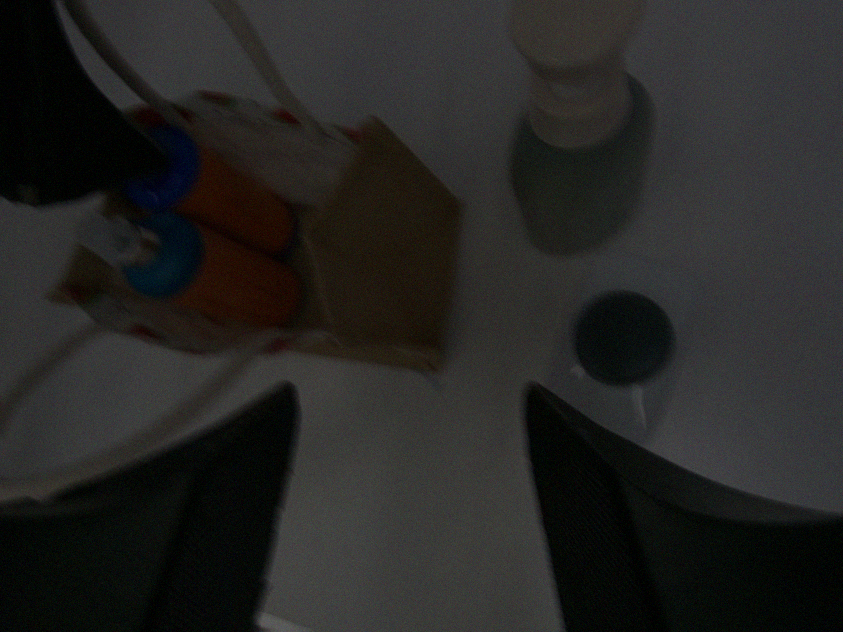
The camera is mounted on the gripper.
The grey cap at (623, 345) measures 3 cm across.
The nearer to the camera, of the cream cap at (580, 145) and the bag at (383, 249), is the cream cap.
